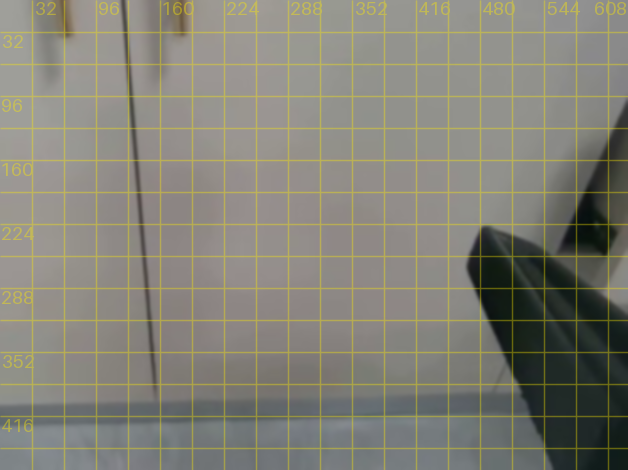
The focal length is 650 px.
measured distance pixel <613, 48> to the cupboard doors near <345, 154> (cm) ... 22.0
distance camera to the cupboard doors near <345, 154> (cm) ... 59.2
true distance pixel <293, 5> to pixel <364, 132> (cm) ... 13.0
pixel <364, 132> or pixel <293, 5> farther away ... pixel <364, 132>
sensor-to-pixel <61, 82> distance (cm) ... 49.4
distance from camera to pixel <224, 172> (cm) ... 57.9
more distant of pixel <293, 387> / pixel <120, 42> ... pixel <293, 387>
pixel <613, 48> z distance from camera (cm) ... 58.0
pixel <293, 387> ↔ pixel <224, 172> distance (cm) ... 32.4
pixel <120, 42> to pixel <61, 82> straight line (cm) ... 5.8
